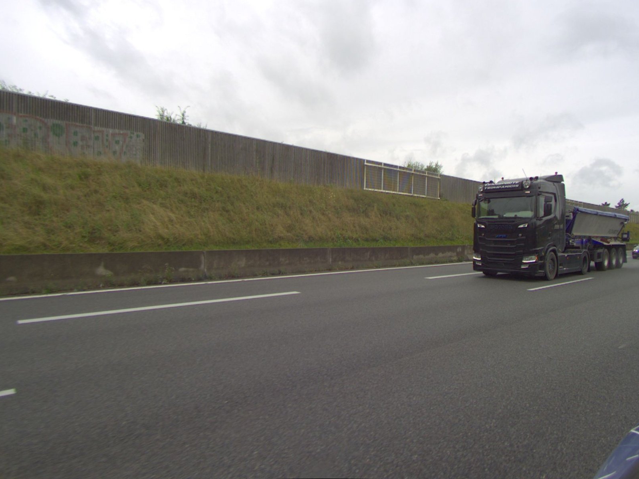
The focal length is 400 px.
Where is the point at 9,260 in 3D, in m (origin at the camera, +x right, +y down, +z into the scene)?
(-7.77, 0.49, 10.07)

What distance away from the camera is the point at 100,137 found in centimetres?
1963

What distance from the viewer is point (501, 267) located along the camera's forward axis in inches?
570

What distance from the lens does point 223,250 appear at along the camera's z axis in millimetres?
14195

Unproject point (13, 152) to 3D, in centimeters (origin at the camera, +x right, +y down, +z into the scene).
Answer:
(-1251, -343, 1636)

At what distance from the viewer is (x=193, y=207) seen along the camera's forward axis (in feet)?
60.1

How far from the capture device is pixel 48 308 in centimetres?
808

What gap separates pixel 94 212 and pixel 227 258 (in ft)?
18.4

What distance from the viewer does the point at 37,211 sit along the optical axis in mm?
14163

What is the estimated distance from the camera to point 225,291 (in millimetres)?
10605

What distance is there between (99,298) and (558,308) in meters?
10.2

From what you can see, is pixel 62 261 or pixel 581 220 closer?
pixel 62 261

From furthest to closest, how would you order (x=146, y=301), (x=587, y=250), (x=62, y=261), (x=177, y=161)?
(x=177, y=161) > (x=587, y=250) > (x=62, y=261) > (x=146, y=301)

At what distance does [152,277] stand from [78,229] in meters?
3.98

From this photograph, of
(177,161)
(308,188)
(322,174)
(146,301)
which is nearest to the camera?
(146,301)

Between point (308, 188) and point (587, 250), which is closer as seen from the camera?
point (587, 250)

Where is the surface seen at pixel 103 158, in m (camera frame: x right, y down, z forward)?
(-10.66, -3.86, 19.72)

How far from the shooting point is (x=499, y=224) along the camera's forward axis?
14.5m

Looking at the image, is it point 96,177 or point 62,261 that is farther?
point 96,177

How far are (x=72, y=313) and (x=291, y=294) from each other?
15.4 feet

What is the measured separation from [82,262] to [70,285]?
67 centimetres

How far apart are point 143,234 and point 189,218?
7.70 feet

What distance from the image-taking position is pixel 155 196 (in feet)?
58.0
